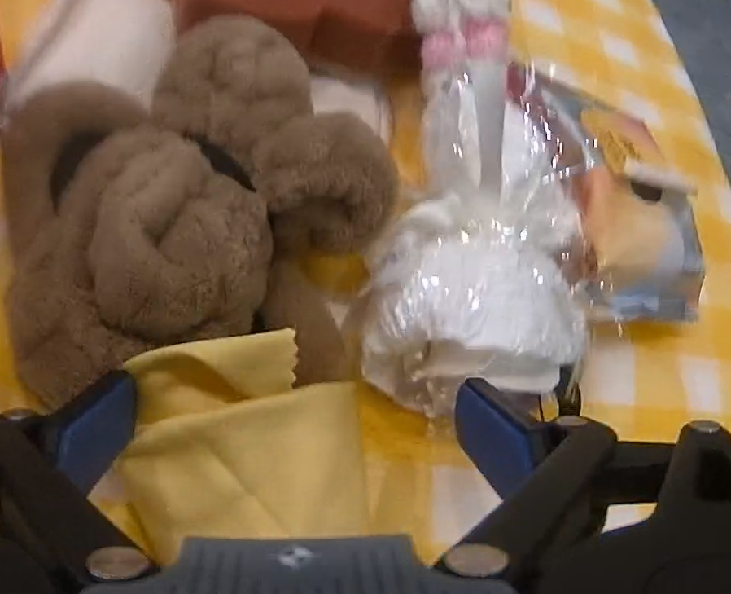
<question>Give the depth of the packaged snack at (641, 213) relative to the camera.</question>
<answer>22.3 centimeters</answer>
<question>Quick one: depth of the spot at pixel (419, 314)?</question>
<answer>17.4 centimeters</answer>
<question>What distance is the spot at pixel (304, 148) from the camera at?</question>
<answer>17.0 centimeters</answer>
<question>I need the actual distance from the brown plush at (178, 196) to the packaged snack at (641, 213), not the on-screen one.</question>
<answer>17.4 centimeters</answer>
